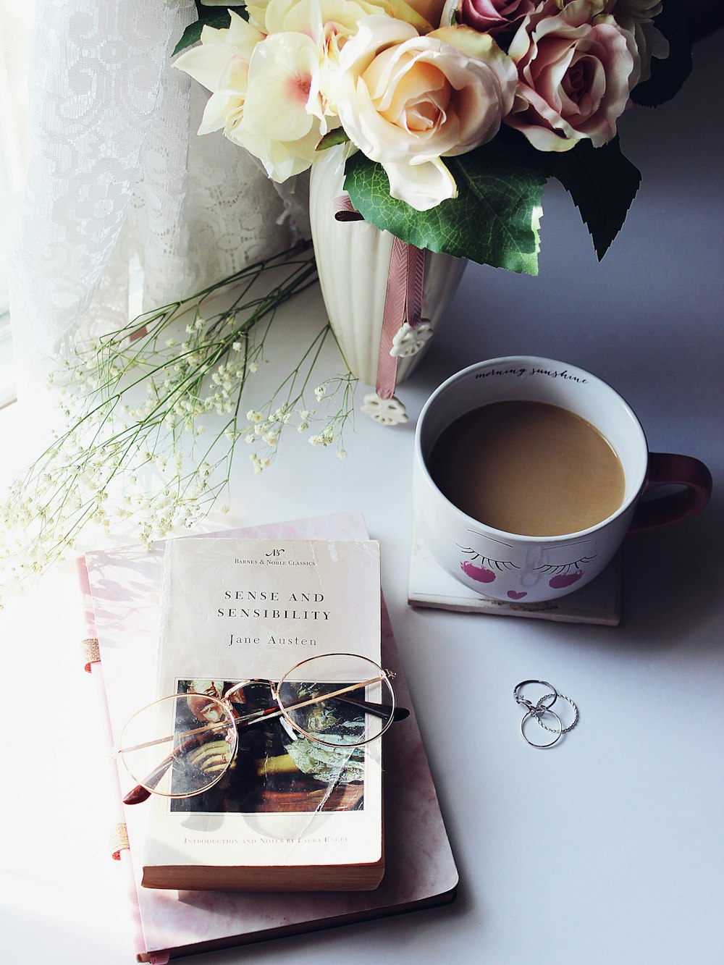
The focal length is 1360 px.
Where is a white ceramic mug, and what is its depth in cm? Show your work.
Position in the image: (555, 553)
Edges: (413, 498), (703, 466)
Apparent size = sqrt((703 - 413)**2 + (498 - 466)**2) = 292 px
Real size ~ 15.6 cm
Depth = focal length * real size / apparent size = 1360 * 15.6 / 292 = 72.7 cm
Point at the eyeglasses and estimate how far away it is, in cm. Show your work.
Position in the image: (225, 709)
Edges: (115, 755), (390, 685)
Apparent size = sqrt((390 - 115)**2 + (755 - 685)**2) = 284 px
Real size ~ 14.6 cm
Depth = focal length * real size / apparent size = 1360 * 14.6 / 284 = 69.9 cm
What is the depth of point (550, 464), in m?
0.76
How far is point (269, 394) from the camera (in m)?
0.86
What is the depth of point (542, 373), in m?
0.77
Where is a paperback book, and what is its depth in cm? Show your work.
Position in the image: (272, 756)
Edges: (261, 889), (269, 541)
Apparent size = sqrt((269 - 261)**2 + (889 - 541)**2) = 348 px
Real size ~ 17.8 cm
Depth = focal length * real size / apparent size = 1360 * 17.8 / 348 = 69.6 cm
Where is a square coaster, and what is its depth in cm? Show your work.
Position in the image: (469, 601)
Edges: (410, 584), (620, 605)
Apparent size = sqrt((620 - 410)**2 + (605 - 584)**2) = 211 px
Real size ~ 11.9 cm
Depth = focal length * real size / apparent size = 1360 * 11.9 / 211 = 76.7 cm
